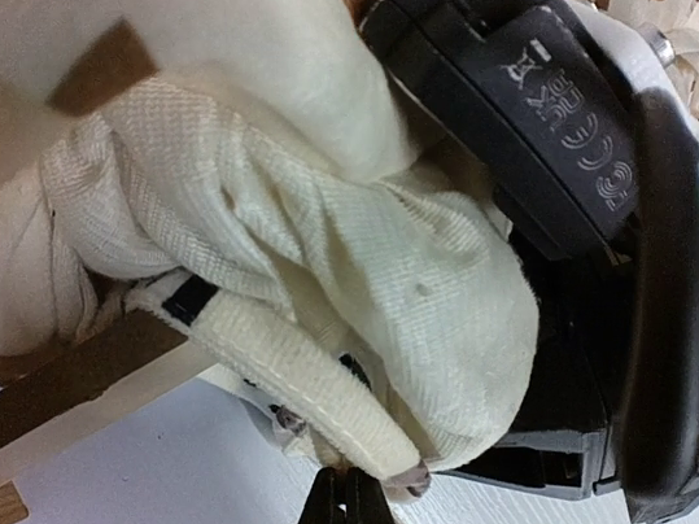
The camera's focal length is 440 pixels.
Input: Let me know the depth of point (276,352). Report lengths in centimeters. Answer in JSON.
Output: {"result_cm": 6.8}
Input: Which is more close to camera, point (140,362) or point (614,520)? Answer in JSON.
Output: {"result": "point (140,362)"}
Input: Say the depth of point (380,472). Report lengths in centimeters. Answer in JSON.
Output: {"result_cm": 7.5}
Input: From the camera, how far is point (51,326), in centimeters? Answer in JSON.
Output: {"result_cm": 6.2}
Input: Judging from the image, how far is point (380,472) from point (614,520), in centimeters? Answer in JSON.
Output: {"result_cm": 20.2}
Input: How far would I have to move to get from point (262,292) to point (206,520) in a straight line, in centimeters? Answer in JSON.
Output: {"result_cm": 12.9}
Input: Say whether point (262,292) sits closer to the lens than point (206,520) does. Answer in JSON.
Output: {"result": true}
